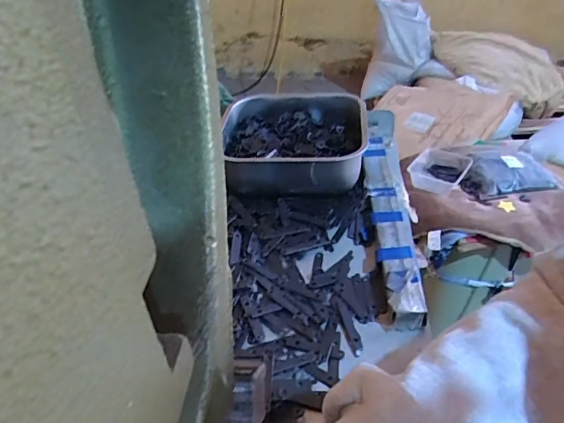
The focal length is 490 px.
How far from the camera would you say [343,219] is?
547 millimetres

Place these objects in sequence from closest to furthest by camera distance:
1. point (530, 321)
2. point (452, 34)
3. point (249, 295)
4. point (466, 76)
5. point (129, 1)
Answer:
1. point (129, 1)
2. point (530, 321)
3. point (249, 295)
4. point (466, 76)
5. point (452, 34)

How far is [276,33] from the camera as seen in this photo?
2748 millimetres

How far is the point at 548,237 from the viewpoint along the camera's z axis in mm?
968

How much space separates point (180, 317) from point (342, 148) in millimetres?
484

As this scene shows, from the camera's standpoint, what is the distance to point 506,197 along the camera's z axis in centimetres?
101.8

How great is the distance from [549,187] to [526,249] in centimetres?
15.8

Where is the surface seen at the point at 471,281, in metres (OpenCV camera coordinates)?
(0.399, 0.147, 1.040)

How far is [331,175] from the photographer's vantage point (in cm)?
53.9

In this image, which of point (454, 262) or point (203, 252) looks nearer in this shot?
point (203, 252)

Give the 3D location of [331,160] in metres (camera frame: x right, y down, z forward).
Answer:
(0.053, -0.054, 0.522)

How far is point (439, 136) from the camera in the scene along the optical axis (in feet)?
6.395

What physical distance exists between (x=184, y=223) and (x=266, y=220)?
1.299ft

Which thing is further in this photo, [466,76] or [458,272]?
[466,76]

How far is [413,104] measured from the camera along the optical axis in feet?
7.140

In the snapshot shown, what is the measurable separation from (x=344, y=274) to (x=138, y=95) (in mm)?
360

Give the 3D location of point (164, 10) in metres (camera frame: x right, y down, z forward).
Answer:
(-0.032, -0.055, 0.137)

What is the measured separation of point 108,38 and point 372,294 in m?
0.363

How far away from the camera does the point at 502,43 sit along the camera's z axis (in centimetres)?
212.6

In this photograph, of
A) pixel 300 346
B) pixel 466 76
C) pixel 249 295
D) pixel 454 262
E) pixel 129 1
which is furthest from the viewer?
pixel 466 76

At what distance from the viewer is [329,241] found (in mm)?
518

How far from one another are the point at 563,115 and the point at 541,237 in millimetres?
1409

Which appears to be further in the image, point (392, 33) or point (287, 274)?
point (392, 33)
